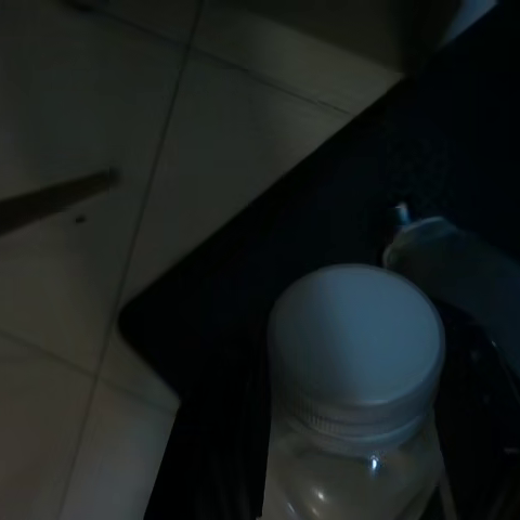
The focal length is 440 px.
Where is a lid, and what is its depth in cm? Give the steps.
Location: (356, 336)
Endpoints: (355, 265), (355, 450)
Apparent size = 450 − 265 = 185 px
Real size ≈ 3.5 cm
Distance from the camera = focal length × real size / apparent size = 440 × 3.5 / 185 = 8.3 cm
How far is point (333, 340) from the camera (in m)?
0.08
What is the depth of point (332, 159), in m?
0.58
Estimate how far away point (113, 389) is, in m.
0.75
